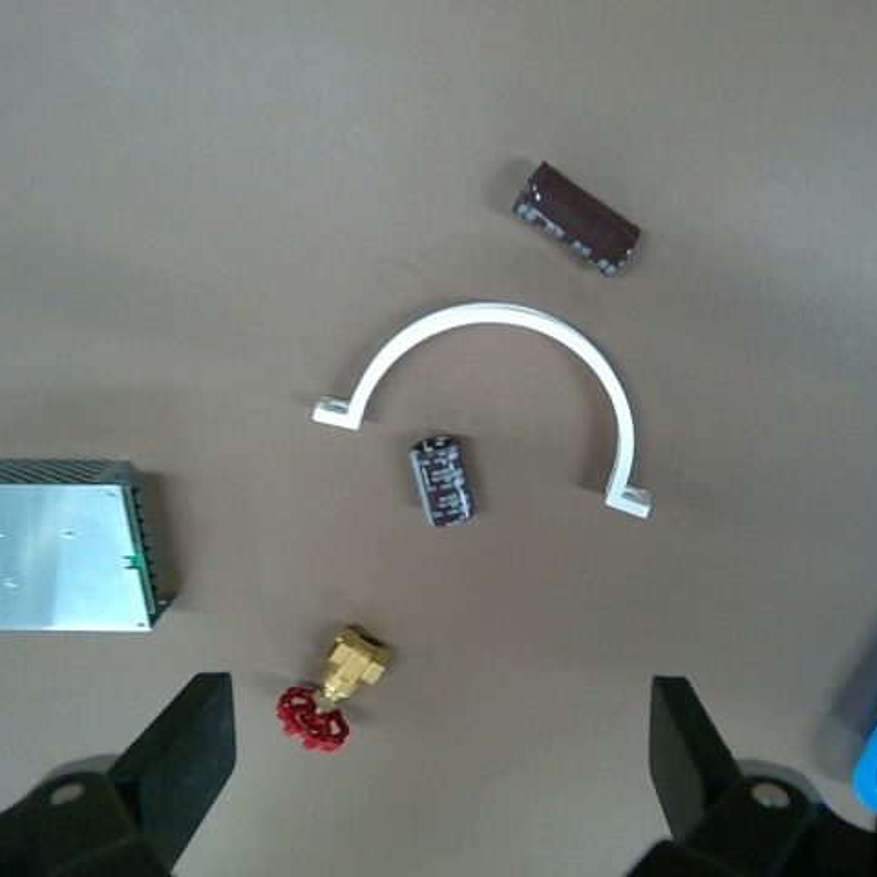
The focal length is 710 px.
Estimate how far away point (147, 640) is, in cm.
47.5
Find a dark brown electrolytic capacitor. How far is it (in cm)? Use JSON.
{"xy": [550, 201], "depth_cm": 34.9}
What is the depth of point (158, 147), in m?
0.367
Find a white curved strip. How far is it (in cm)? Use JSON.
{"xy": [340, 412], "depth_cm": 39.6}
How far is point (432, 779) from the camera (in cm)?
51.2
